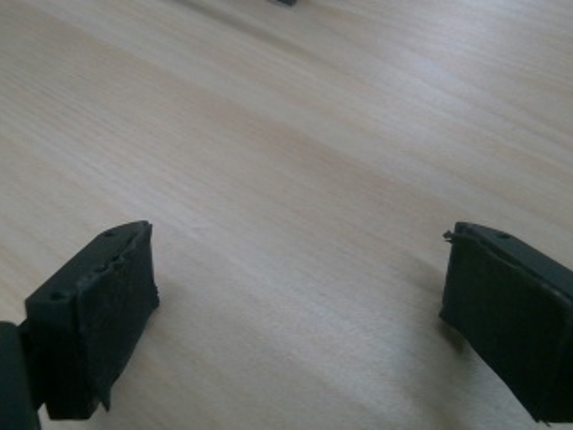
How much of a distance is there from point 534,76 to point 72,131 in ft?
0.567

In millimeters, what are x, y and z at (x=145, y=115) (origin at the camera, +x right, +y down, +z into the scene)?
(-50, -35, 135)

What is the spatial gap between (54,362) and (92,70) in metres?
0.123

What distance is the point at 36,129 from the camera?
0.130 metres

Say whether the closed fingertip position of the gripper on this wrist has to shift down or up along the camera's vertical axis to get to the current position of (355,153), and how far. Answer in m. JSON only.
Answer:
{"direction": "up", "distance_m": 0.029}

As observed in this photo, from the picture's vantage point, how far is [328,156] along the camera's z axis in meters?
0.130

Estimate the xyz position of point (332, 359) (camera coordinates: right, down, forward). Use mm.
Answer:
(11, 37, 99)

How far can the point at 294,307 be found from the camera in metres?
0.105

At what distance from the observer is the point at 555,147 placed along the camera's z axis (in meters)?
0.137

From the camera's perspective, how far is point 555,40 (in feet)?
0.542

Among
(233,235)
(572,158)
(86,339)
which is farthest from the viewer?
(572,158)

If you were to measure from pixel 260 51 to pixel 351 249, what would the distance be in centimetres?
9.1

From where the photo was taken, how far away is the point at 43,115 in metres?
0.134

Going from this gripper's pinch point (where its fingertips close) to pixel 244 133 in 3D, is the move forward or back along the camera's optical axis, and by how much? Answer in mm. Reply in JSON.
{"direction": "forward", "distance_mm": 21}

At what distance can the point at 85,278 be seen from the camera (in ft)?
0.207

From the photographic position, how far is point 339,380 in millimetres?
97

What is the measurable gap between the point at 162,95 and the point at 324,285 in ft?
0.298

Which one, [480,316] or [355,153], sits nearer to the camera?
[480,316]

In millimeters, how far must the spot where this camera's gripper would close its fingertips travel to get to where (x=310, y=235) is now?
7

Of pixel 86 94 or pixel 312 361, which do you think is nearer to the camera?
pixel 312 361

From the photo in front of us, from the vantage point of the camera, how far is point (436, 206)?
12.3 cm

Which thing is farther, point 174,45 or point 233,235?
point 174,45

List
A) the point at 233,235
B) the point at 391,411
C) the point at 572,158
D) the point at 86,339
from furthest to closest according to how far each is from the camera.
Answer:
the point at 572,158
the point at 233,235
the point at 391,411
the point at 86,339

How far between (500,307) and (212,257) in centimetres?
7.1

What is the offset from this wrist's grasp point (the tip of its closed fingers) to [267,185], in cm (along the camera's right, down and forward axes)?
(-0.8, -1.8, 1.1)

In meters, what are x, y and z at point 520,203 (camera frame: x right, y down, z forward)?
(0.073, -0.004, 0.126)

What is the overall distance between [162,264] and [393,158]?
8.1 centimetres
